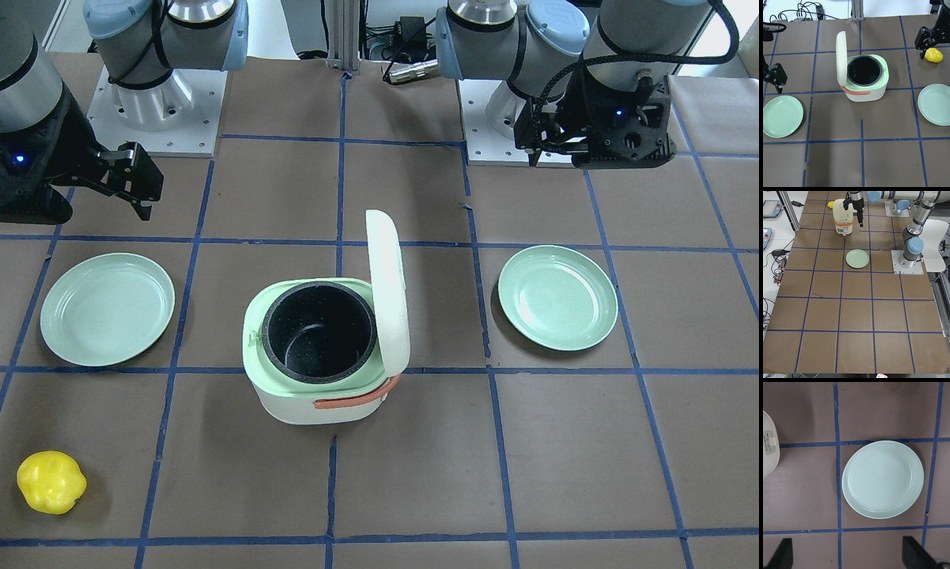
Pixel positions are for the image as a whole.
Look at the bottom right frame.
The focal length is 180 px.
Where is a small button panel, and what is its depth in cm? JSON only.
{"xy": [769, 444], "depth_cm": 33.4}
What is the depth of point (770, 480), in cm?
46.0
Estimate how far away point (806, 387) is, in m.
0.404
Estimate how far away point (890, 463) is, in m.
0.446
